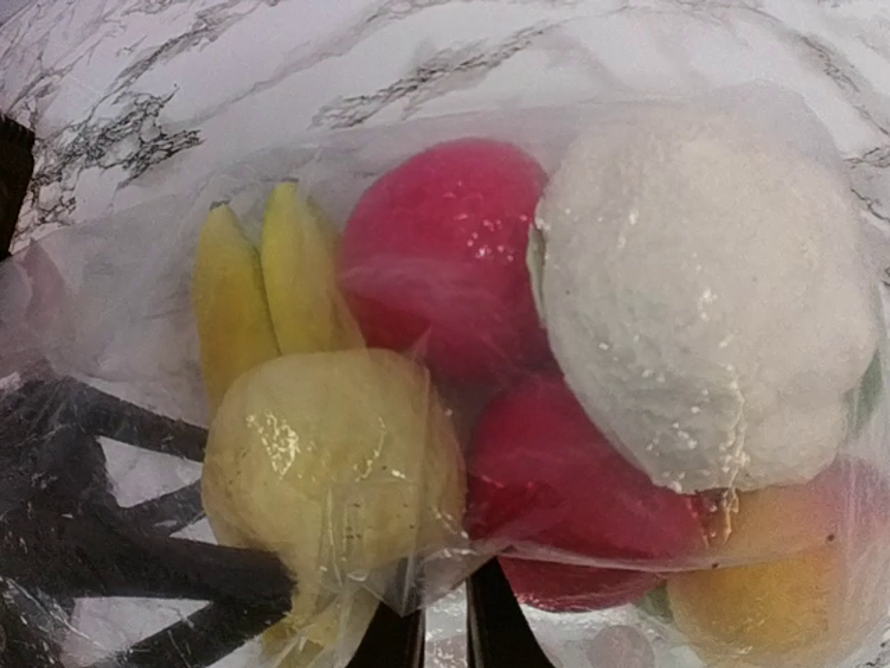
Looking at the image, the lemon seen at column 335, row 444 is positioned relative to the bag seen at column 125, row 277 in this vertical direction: down.
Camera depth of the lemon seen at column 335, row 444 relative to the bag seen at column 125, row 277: closer.
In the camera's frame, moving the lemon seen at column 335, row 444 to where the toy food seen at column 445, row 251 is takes 2.1 centimetres to the right, 4.1 centimetres up and 2.7 centimetres forward.
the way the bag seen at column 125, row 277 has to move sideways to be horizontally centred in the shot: right.
